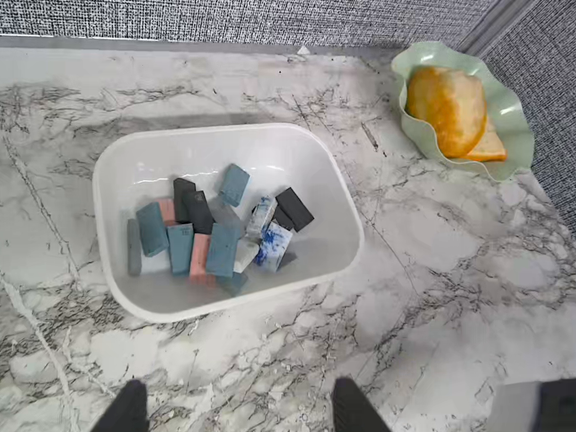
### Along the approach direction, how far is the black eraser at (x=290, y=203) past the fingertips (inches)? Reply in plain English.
The axial distance from the jaws to the black eraser at (x=290, y=203) is 11.7 in.

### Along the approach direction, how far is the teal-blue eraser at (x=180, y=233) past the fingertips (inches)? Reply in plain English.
The axial distance from the jaws to the teal-blue eraser at (x=180, y=233) is 9.0 in.

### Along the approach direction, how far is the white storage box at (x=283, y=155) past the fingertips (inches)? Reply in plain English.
The axial distance from the jaws to the white storage box at (x=283, y=155) is 12.9 in.

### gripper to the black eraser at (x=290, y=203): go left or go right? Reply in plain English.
To reach the black eraser at (x=290, y=203), the hand has to go right.

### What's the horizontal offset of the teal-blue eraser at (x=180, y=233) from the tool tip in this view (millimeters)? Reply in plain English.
The lateral shift required before the jaws line up with the teal-blue eraser at (x=180, y=233) is 50 mm left.

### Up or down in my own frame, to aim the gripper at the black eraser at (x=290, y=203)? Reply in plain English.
In the gripper's frame, the vertical direction toward the black eraser at (x=290, y=203) is down.

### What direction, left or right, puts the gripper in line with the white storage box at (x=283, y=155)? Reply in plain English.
Relative to my fingers, the white storage box at (x=283, y=155) is on my right.

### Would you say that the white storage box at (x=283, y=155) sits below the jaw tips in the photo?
No.

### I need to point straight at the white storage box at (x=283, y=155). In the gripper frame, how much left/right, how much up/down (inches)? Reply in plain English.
To center the white storage box at (x=283, y=155) on the tool axis, the gripper moves 2.2 in right and 2.9 in down.

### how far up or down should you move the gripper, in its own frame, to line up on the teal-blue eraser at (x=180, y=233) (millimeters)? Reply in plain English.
In the gripper frame, the vertical correction needed to align with the teal-blue eraser at (x=180, y=233) is 107 mm down.

